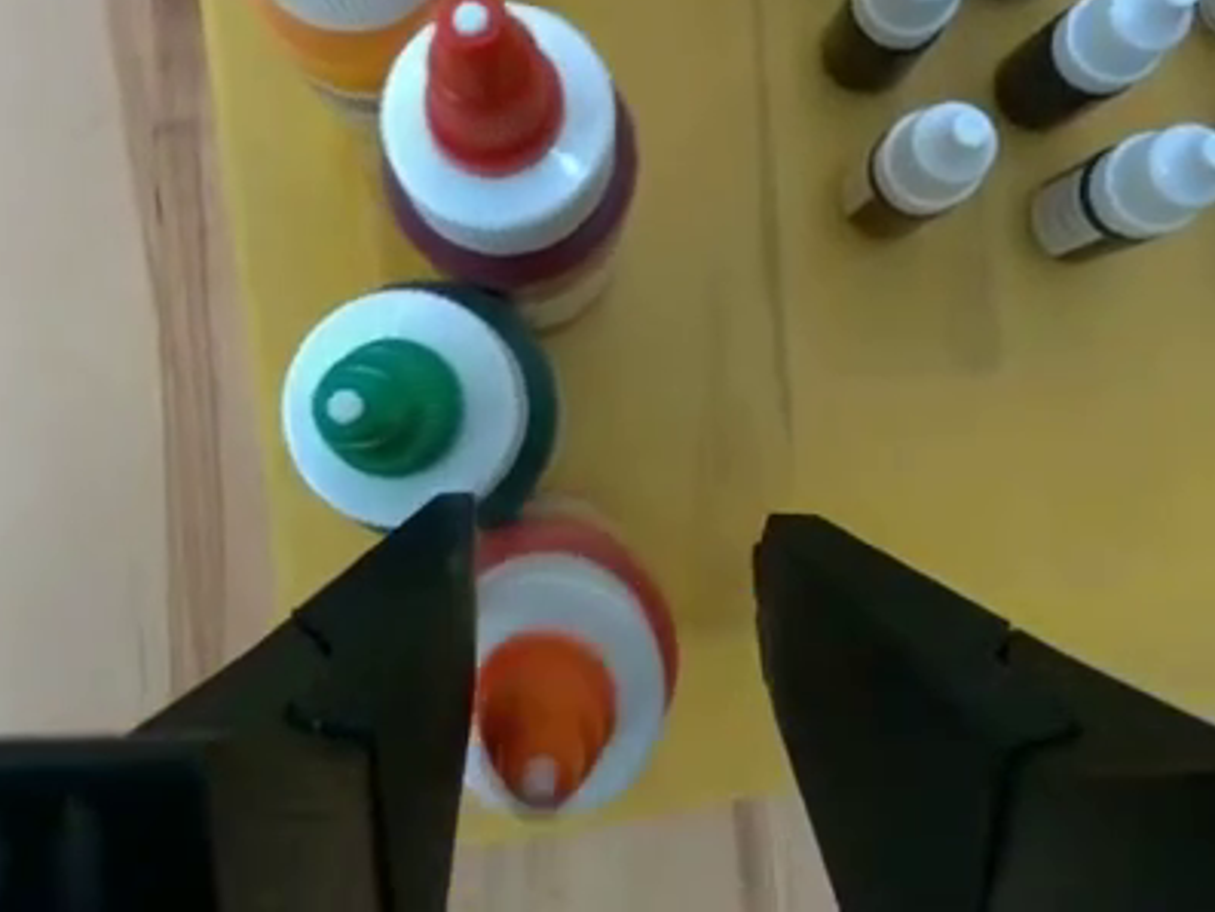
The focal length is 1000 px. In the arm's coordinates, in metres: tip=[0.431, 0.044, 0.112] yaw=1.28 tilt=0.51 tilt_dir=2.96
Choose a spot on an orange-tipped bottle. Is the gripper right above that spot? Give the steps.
Orange-tipped bottle: pixel (552, 684)
Where the gripper would land: (618, 535)
Gap right in the picture ~ -0.008 m
Gap up in the picture ~ -0.015 m
Picture right, in the arm's axes = (cos(yaw), sin(yaw)) = (cos(1.28), sin(1.28)) = (0.287, 0.958)
Picture up, in the arm's axes = (-sin(yaw), cos(yaw)) = (-0.958, 0.287)
Move = gap right * picture right + gap up * picture up = -0.008 * (0.287, 0.958) + (-0.015) * (-0.958, 0.287) = (0.012, -0.012) m
Goal = tip + move = (0.431, 0.044) + (0.012, -0.012) = (0.443, 0.032) m
Distance to move = sqrt(0.012**2 + (-0.012)**2) = 0.017 m
Lined up (within 0.02 m)? 0.017 < 0.02, so yes
